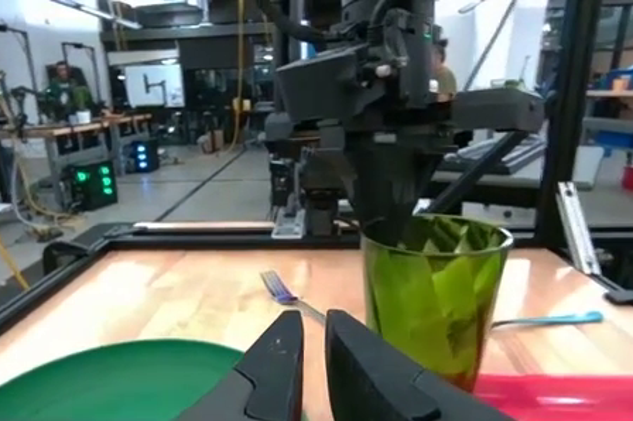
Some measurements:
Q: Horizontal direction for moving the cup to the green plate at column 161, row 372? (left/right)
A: left
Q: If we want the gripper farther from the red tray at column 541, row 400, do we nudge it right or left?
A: left
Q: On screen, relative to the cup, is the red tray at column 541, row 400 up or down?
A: down
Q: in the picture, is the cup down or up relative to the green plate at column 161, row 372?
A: up
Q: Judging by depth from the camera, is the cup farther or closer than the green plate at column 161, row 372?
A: closer
